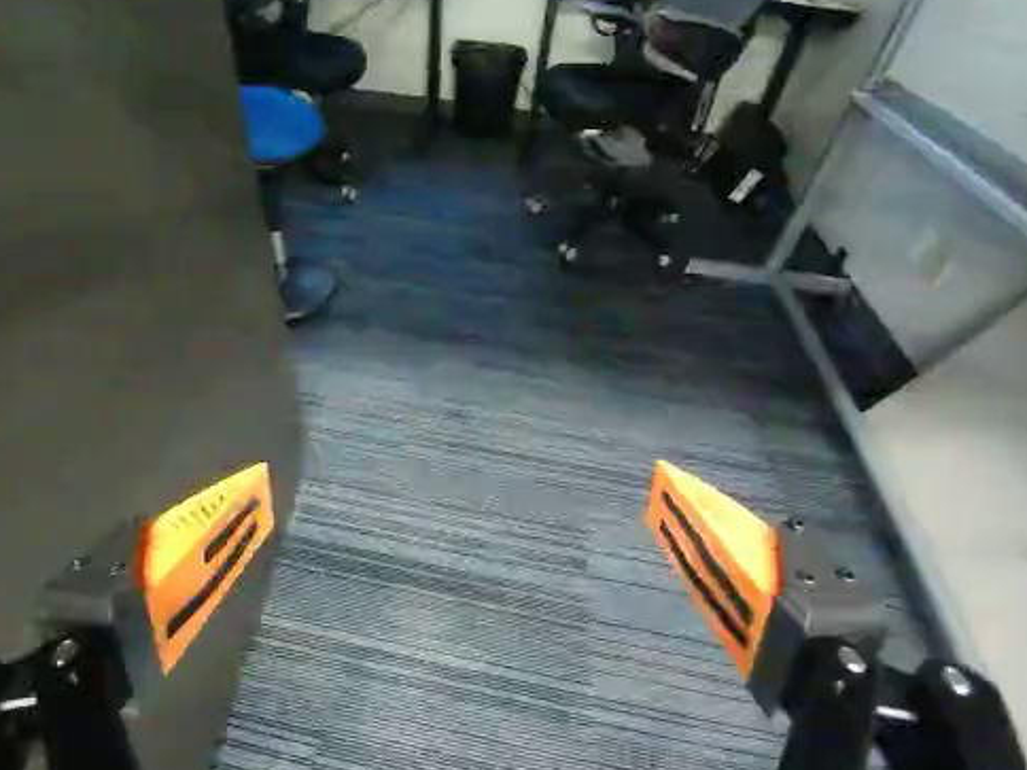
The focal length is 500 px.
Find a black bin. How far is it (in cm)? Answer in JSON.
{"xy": [489, 66], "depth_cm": 250.7}
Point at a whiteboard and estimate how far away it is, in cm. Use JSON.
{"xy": [1004, 49], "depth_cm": 93.6}
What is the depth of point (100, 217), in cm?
39.2
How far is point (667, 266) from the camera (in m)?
1.877
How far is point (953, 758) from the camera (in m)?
0.085
